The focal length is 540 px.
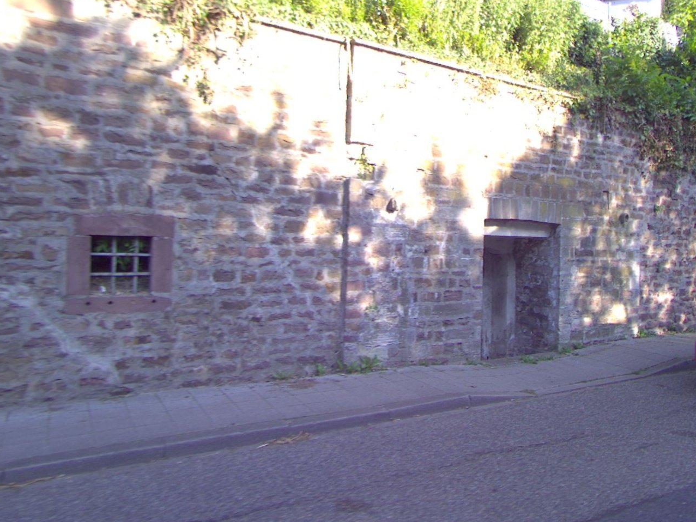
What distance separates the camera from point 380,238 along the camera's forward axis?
6.62 m

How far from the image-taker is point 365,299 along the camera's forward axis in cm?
656

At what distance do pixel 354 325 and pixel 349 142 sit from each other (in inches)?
82.8

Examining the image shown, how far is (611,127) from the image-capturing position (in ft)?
28.7

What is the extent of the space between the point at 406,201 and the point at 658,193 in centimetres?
567

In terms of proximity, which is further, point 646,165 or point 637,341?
point 646,165

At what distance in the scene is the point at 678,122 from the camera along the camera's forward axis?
31.1 feet

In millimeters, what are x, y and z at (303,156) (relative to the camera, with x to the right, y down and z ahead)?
(-499, -1135, 6056)

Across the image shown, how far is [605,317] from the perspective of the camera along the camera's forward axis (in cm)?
884

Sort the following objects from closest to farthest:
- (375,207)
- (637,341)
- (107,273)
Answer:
(107,273) < (375,207) < (637,341)

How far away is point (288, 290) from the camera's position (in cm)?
613

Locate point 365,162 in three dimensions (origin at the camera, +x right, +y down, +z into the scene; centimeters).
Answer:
(23, -115, 650)

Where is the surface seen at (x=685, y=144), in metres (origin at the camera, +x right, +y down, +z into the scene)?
(6.41, -2.12, 9.79)

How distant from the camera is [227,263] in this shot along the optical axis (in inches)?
226

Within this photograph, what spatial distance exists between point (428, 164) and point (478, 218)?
1.11m

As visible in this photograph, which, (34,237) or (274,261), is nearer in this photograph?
(34,237)

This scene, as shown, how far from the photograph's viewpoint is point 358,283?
650cm

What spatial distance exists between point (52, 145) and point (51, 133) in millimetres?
106

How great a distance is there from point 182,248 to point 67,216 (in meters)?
1.05

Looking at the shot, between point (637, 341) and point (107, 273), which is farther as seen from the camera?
point (637, 341)

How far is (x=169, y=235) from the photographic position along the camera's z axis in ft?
18.0

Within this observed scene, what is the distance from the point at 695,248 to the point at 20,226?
434 inches

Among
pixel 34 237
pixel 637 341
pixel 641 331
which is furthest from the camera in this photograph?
pixel 641 331
